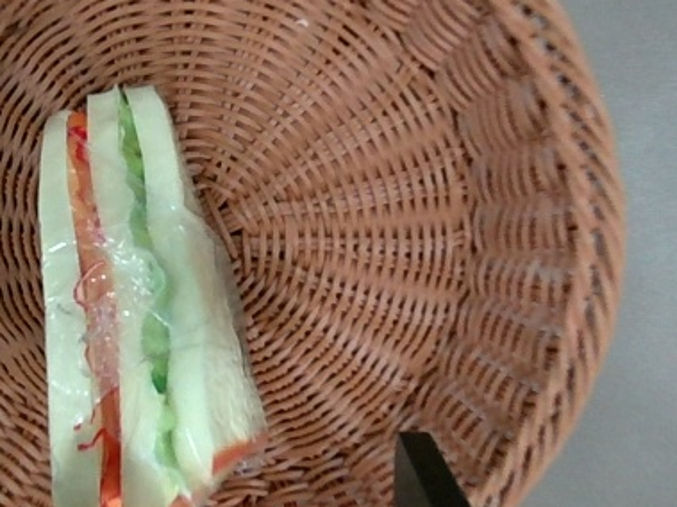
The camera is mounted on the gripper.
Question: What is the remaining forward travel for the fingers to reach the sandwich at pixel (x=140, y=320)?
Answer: ~40 mm.

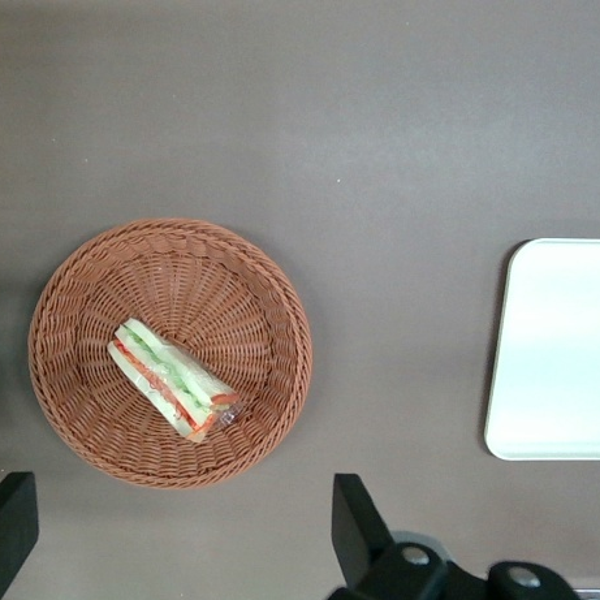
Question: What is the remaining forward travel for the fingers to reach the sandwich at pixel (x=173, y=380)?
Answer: ~315 mm.

